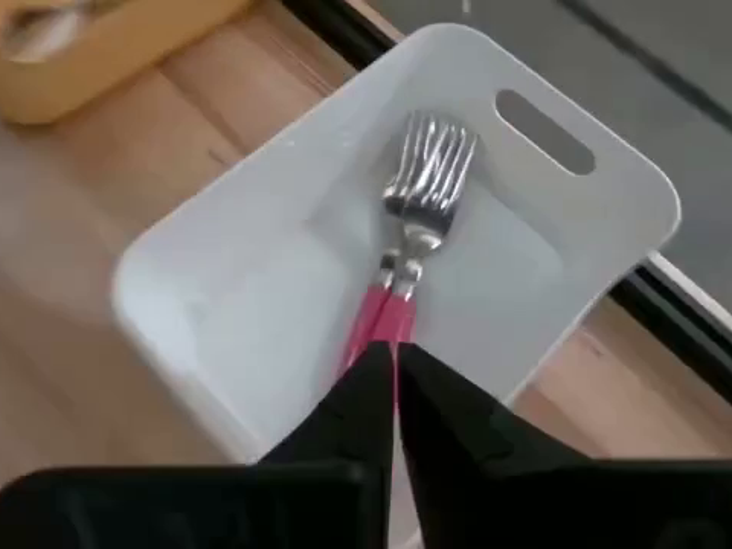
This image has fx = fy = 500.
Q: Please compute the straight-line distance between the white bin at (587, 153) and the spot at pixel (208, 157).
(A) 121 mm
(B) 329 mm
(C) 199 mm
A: (C)
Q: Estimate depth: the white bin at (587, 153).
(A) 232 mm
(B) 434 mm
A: (A)
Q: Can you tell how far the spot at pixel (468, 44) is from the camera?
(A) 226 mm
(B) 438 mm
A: (A)
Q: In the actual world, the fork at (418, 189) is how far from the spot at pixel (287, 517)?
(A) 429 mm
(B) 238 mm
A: (B)
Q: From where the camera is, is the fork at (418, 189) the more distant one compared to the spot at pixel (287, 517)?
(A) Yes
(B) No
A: (A)
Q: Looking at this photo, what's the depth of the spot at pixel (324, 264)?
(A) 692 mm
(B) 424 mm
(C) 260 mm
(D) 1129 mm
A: (C)
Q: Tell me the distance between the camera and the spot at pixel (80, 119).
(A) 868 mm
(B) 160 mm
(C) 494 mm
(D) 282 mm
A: (D)
